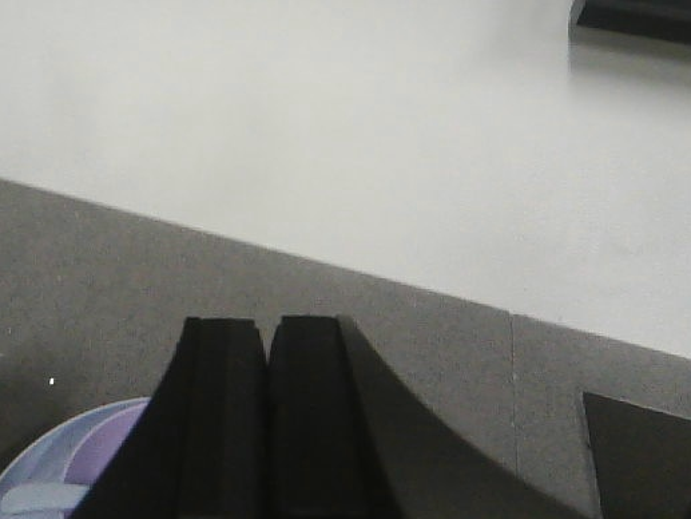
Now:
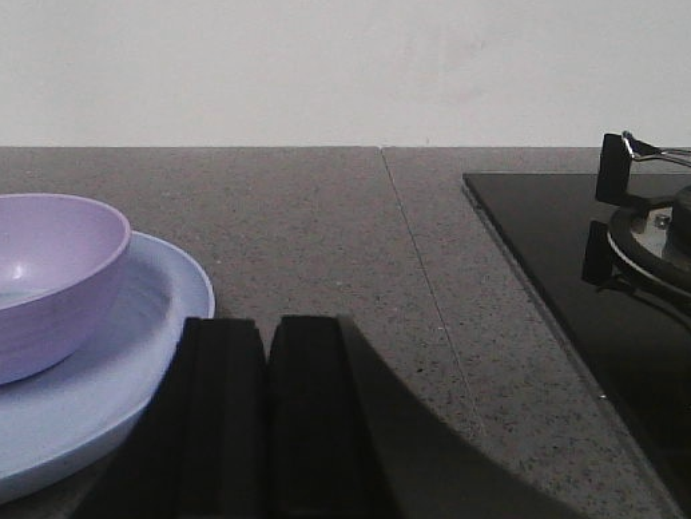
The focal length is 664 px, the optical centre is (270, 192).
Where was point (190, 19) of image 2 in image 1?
[356, 164]
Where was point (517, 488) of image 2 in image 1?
on the gripper
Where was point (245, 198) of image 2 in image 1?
hidden
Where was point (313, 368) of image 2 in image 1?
on the gripper
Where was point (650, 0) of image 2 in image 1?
out of view
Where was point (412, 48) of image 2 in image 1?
[565, 237]
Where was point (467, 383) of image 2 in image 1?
out of view
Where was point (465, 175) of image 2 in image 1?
[586, 395]
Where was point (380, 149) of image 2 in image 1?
[510, 316]
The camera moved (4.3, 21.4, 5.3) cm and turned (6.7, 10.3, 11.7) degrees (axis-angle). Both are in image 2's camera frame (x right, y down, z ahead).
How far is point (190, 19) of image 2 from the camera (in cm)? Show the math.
Match in image 1: (356, 164)
Lens distortion: small
Without the rotation = (356, 164) rotated by (-6.7, -10.3, -11.7) degrees = (237, 237)
Disparity in y = 237 - 19 = 218 px
Pixels from centre = 237 - 192 = 45 px
Depth = (focal length · move down - pixels from centre · move ahead) / disparity = (664 · 21.4 - 45 · 5.3) / 218 = (14209.6 - 238.5) / 218 = 13971.1 / 218 = 64.1 cm
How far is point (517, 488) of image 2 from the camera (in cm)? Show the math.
Match in image 1: it moves with the camera, so can't triangulate
Depth ≈ 7.0 cm
